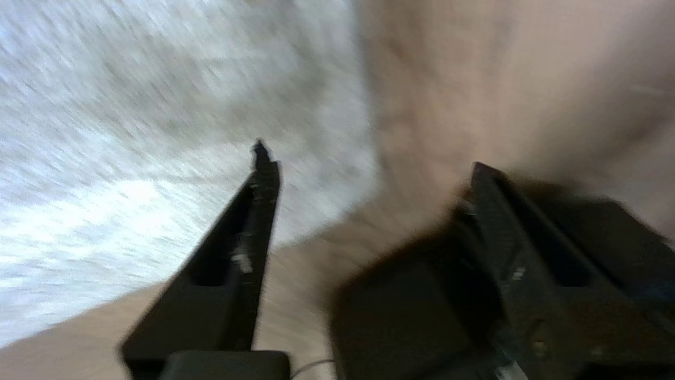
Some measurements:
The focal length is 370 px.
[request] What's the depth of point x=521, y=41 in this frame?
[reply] 28.1 cm
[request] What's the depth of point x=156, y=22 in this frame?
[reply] 18.0 cm
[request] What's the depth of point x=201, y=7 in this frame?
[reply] 18.2 cm
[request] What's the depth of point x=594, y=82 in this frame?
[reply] 35.8 cm
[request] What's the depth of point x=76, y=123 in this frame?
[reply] 20.5 cm
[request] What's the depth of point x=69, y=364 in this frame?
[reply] 44.6 cm
